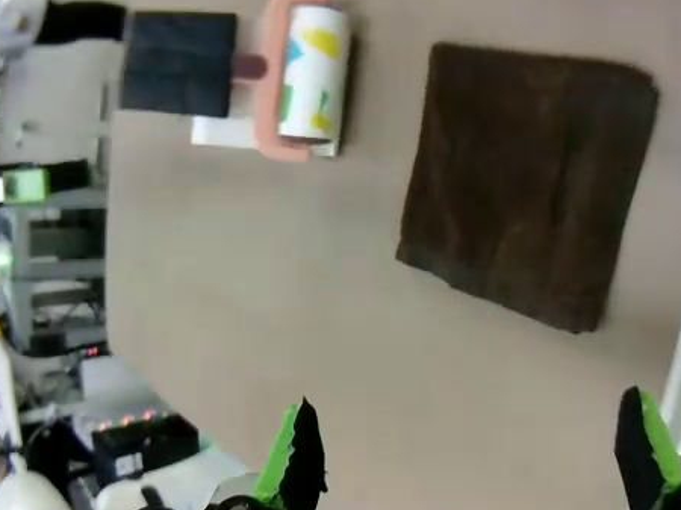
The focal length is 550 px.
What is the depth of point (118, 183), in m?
0.724
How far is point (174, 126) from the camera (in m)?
0.615
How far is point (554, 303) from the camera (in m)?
0.318
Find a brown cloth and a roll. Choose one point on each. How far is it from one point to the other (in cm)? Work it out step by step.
Brown cloth: at (533, 139), depth ≈ 32.5 cm
Roll: at (317, 46), depth ≈ 38.9 cm
Offset in the image plane ≈ 16.1 cm
Depth offset = 38.9 − 32.5 = 6.4 cm
Total distance = √(offset in the image plane² + depth offset²) = √(16.1² + 6.4²) = 17.3 cm
